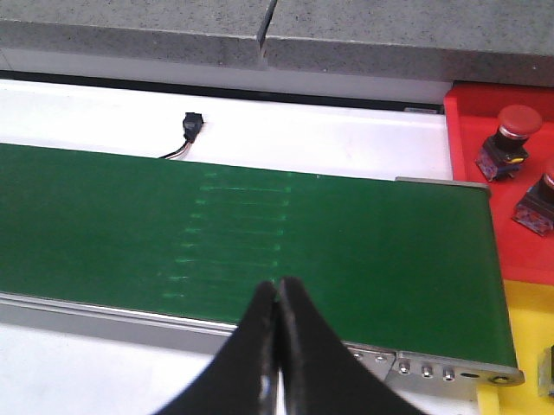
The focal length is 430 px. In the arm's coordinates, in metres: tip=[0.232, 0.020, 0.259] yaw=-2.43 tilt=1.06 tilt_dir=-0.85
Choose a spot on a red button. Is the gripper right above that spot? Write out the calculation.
Red button: pixel (520, 120)
Going straight down, the gripper lands: below the image
Offset right in the image ≈ 0.218 m
Offset up in the image ≈ 0.259 m
Image right, in the arm's axes = (cos(yaw), sin(yaw)) = (cos(-2.43), sin(-2.43)) = (-0.757, -0.653)
Image up, in the arm's axes = (-sin(yaw), cos(yaw)) = (0.653, -0.757)
Move = offset right * image right + offset up * image up = 0.218 * (-0.757, -0.653) + 0.259 * (0.653, -0.757) = (0.004, -0.338) m
Target = tip + move = (0.232, 0.020) + (0.004, -0.338) = (0.236, -0.318) m
Distance to move = sqrt(0.004^2 + (-0.338)^2) = 0.338 m
Lined up (within 0.02 m)? 0.338 >= 0.02, so no
